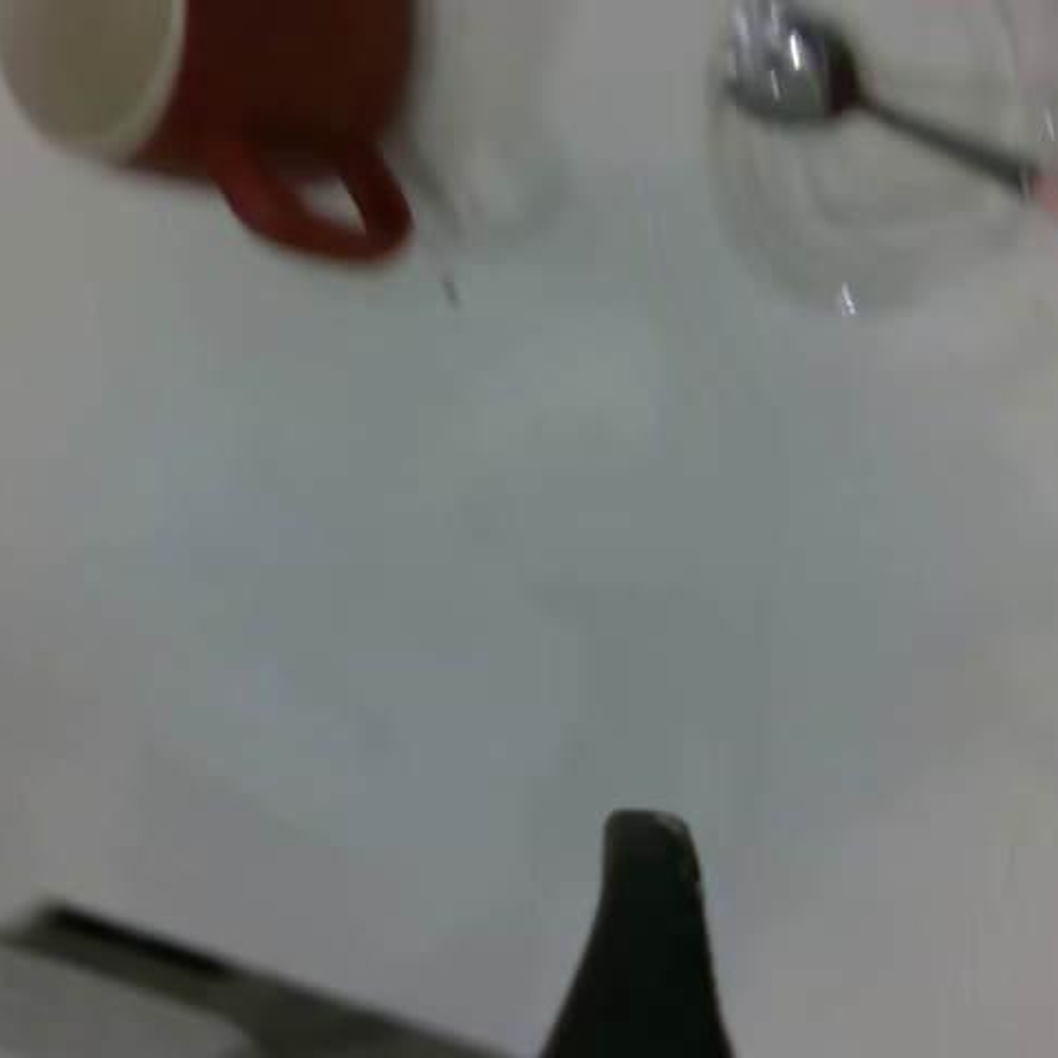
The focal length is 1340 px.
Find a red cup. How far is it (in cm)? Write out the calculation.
Location: (261, 98)
Opposite edges: (40, 131), (384, 131)
Size in the image = 384 - 40 = 344 px
True size: about 9.4 cm
Depth = focal length * true size / size in the image = 1340 * 9.4 / 344 = 36.6 cm
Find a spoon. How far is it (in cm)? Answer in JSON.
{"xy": [790, 71], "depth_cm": 33.0}
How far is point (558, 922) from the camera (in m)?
0.42
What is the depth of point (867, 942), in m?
0.36
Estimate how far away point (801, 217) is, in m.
0.34
